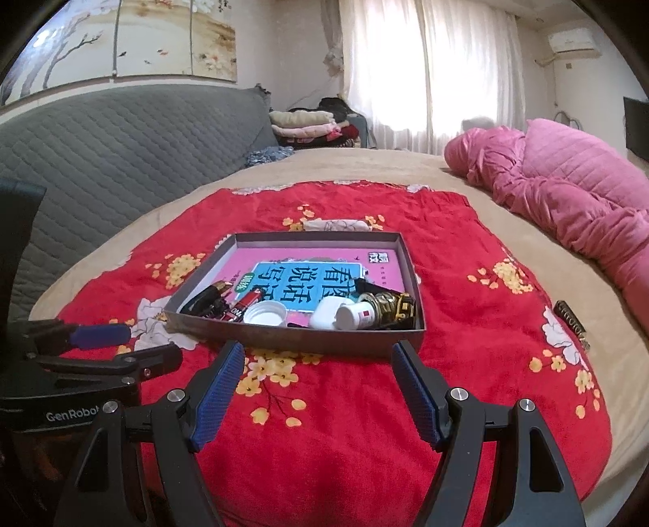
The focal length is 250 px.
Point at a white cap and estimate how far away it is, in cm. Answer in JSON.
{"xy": [266, 314], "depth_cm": 29.3}
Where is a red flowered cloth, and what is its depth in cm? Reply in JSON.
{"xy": [345, 426], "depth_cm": 18.2}
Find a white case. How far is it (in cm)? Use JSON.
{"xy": [325, 314], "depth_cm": 26.0}
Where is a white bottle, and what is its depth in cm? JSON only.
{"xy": [357, 316], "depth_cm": 22.7}
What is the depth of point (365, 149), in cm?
157.6
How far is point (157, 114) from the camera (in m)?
0.711
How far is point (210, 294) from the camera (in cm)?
30.6
